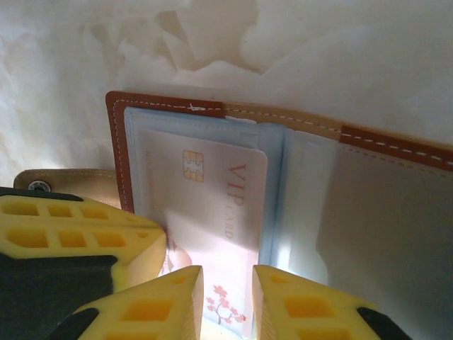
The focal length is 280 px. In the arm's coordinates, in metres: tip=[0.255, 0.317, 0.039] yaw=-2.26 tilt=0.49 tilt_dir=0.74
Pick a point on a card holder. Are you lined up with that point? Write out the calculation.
Card holder: pixel (357, 212)
Spot straight below the gripper: (245, 254)
Error right in the picture: about 0.035 m
Error up in the picture: about 0.022 m
Picture right, in the arm's axes = (cos(yaw), sin(yaw)) = (cos(-2.26), sin(-2.26)) = (-0.636, -0.772)
Picture up, in the arm's axes = (-sin(yaw), cos(yaw)) = (0.772, -0.636)
Move = error right * picture right + error up * picture up = 0.035 * (-0.636, -0.772) + 0.022 * (0.772, -0.636) = (-0.005, -0.041) m
New position = tip + move = (0.255, 0.317) + (-0.005, -0.041) = (0.250, 0.276) m
Distance to move = sqrt((-0.005)^2 + (-0.041)^2) = 0.041 m
Lined up (within 0.02 m)? 0.041 >= 0.02, so no
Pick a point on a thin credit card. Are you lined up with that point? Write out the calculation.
Thin credit card: pixel (205, 189)
Spot straight below the gripper: (245, 254)
Error right in the picture: about -0.018 m
Error up in the picture: about 0.023 m
Picture right, in the arm's axes = (cos(yaw), sin(yaw)) = (cos(-2.26), sin(-2.26)) = (-0.636, -0.772)
Picture up, in the arm's axes = (-sin(yaw), cos(yaw)) = (0.772, -0.636)
Move = error right * picture right + error up * picture up = -0.018 * (-0.636, -0.772) + 0.023 * (0.772, -0.636) = (0.029, -0.001) m
New position = tip + move = (0.255, 0.317) + (0.029, -0.001) = (0.284, 0.316) m
Distance to move = sqrt(0.029^2 + (-0.001)^2) = 0.029 m
Lined up (within 0.02 m)? 0.029 >= 0.02, so no
